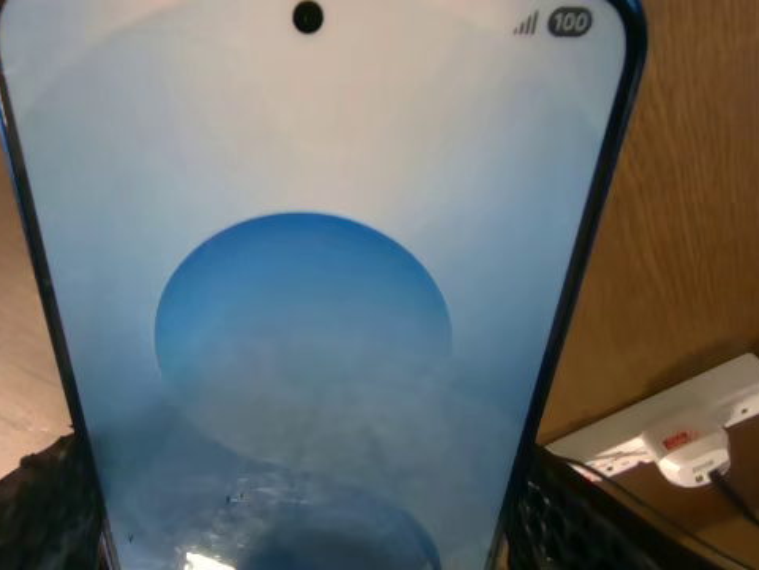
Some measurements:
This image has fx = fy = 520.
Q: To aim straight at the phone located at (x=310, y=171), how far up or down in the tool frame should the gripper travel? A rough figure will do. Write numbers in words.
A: Up by six centimetres.
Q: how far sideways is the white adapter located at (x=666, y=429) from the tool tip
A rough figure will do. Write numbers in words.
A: Right by twenty-six centimetres.
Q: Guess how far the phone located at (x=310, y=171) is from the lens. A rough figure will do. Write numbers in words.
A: Six centimetres.
